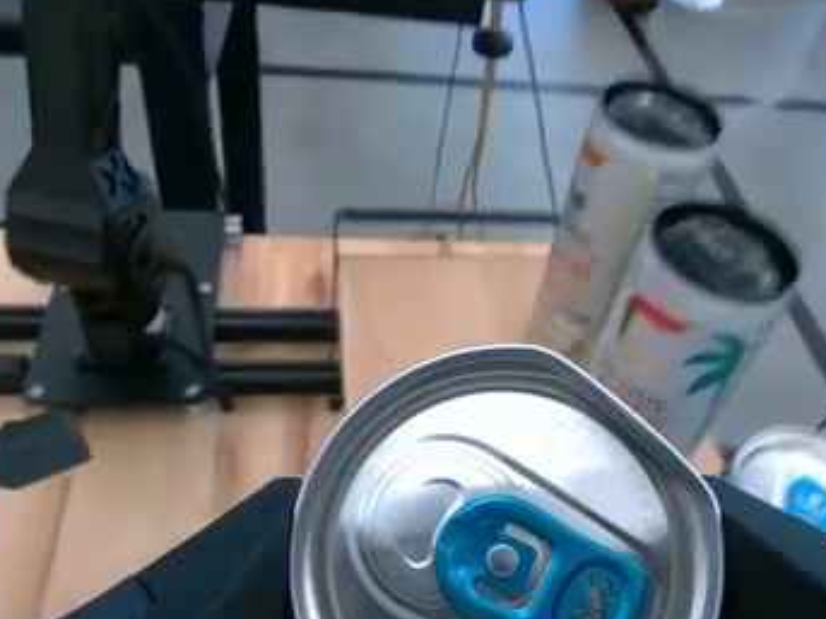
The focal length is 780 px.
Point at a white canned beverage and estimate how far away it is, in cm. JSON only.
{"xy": [701, 304], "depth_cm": 26.8}
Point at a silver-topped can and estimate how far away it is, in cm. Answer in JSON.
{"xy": [798, 468], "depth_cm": 24.5}
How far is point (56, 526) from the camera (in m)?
0.502
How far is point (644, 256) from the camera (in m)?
0.281
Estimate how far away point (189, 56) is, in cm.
84.6
